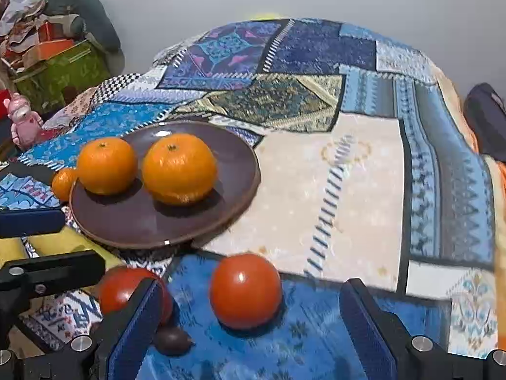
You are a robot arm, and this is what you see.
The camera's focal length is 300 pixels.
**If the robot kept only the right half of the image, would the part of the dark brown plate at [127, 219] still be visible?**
no

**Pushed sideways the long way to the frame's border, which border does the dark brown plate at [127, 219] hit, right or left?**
right

